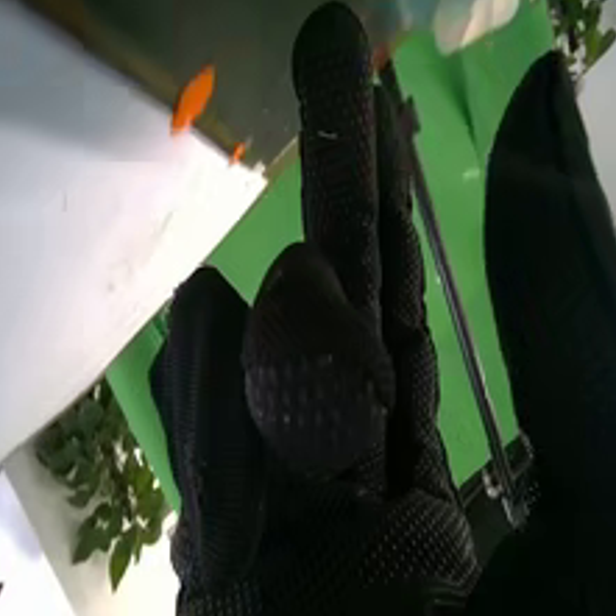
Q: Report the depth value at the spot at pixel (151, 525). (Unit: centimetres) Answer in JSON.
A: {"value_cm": 283.6}
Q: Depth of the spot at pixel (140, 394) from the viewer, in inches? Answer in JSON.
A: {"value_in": 52.1}
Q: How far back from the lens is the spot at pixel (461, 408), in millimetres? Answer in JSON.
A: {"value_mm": 1342}
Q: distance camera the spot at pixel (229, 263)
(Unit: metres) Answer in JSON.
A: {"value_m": 1.285}
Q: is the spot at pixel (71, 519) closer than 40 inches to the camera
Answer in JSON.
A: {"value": false}
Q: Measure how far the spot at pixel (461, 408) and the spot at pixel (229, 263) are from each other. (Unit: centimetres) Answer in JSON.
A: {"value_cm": 103.6}
